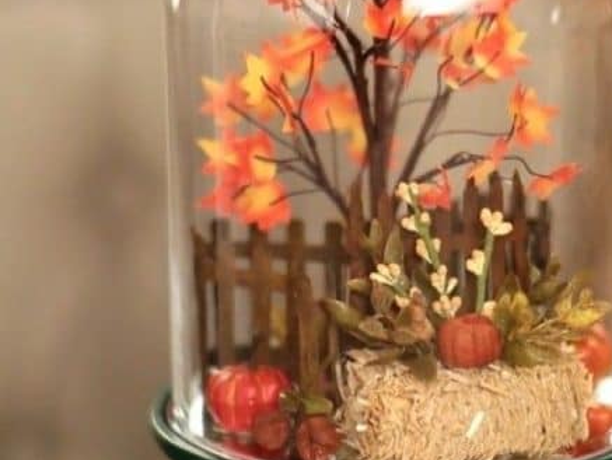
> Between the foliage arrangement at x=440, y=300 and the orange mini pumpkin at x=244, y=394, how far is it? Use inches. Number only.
2.8
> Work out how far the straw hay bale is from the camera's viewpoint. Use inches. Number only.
33.7
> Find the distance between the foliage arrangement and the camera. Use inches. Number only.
34.0
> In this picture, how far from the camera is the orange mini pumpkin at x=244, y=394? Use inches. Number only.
34.8
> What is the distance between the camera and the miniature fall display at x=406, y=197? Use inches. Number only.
34.3
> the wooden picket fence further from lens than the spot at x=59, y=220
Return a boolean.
False
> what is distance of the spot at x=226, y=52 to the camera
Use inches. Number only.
36.8
